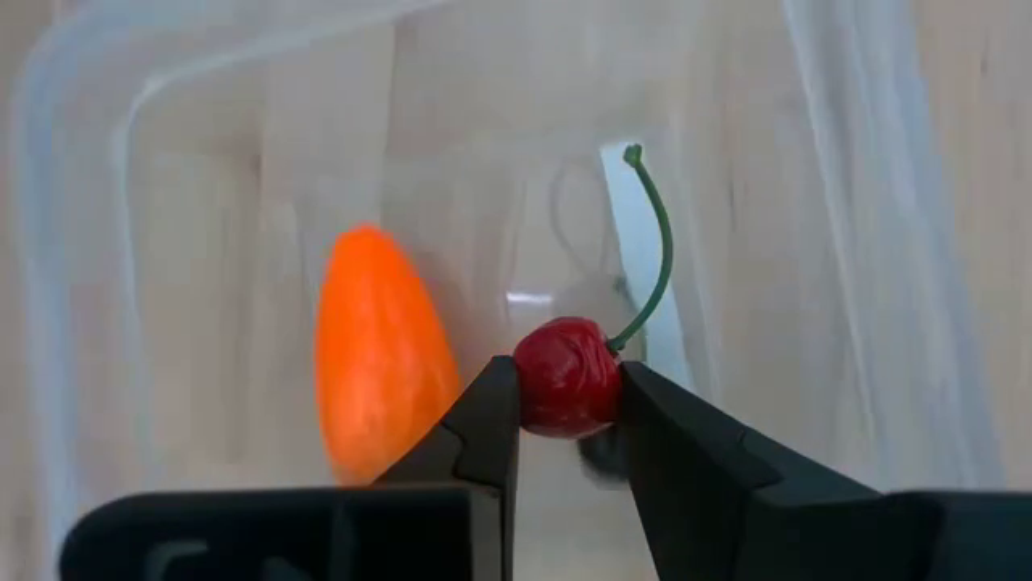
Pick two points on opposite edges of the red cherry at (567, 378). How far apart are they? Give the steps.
True size: about 2.5 cm
Endpoints: (560, 319), (575, 437)
Size in the image = sqrt((575 - 560)^2 + (437 - 319)^2) = 119 px
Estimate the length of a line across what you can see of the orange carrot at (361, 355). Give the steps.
True size: about 3.3 cm
Endpoints: (316, 370), (443, 328)
Size in the image = sqrt((443 - 316)^2 + (370 - 328)^2) = 134 px
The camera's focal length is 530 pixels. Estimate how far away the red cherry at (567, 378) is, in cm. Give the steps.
Distance from the camera = focal length * true size / size in the image = 530 * 2.5 / 119 = 11.1 cm
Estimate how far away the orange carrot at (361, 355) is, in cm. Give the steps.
Distance from the camera = focal length * true size / size in the image = 530 * 3.3 / 134 = 13.1 cm
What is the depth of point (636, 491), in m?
0.095
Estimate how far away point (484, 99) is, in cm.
16.3
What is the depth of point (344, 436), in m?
0.124
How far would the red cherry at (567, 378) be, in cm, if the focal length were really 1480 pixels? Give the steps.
Distance from the camera = focal length * true size / size in the image = 1480 * 2.5 / 119 = 31.1 cm
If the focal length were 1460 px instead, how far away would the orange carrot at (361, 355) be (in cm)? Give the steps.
Distance from the camera = focal length * true size / size in the image = 1460 * 3.3 / 134 = 36.0 cm
